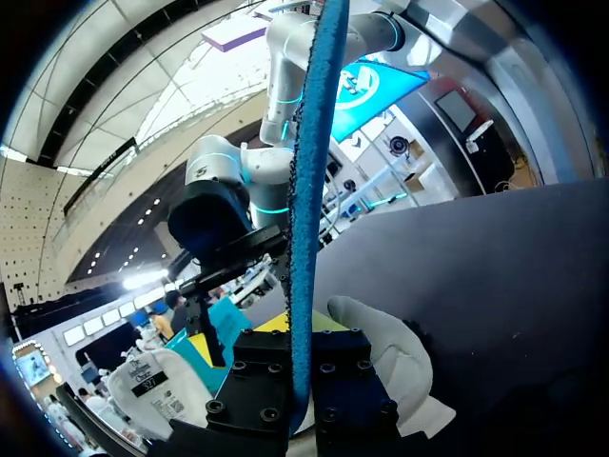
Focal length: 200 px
the shoe at (x=396, y=358) camera range - 7.8cm
range to point (x=319, y=288) - 52.6cm
Euclidean the shoe at (x=396, y=358)–point (x=144, y=228) - 751.4cm
range to point (x=343, y=149) - 453.8cm
